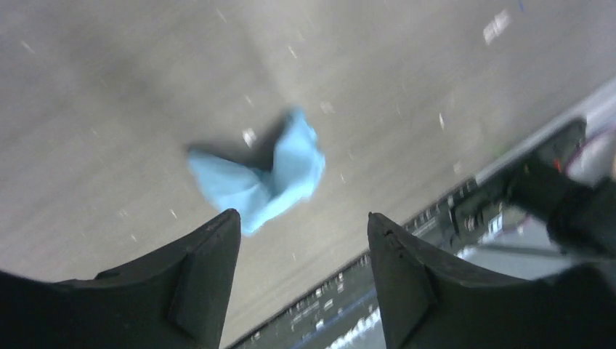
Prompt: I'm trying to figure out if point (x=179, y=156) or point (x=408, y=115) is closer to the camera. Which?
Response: point (x=179, y=156)

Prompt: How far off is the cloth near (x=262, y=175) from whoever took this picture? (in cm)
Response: about 22.3 cm

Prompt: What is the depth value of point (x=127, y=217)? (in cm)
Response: about 22.8 cm

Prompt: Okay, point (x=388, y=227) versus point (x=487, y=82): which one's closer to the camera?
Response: point (x=388, y=227)

